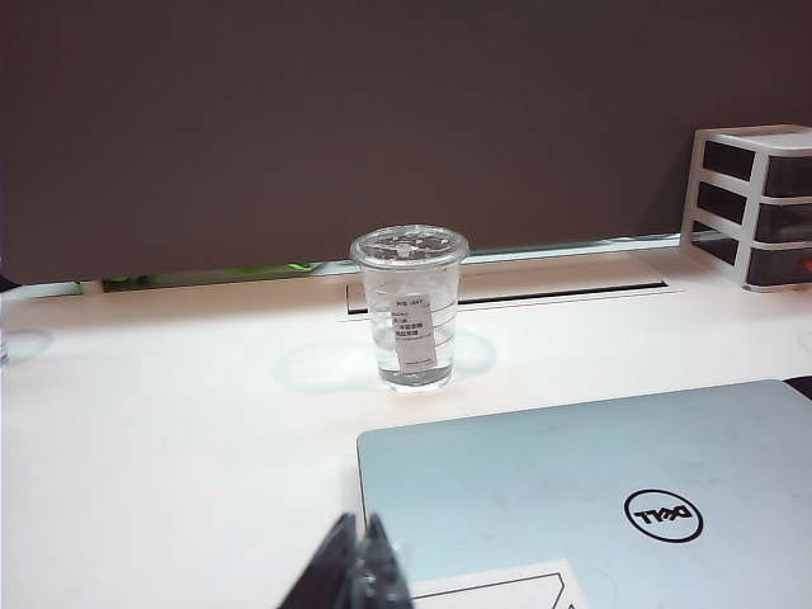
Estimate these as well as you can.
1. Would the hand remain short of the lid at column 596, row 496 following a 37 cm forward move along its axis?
no
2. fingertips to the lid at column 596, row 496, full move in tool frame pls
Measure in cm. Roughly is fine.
right: 11 cm, down: 17 cm, forward: 17 cm
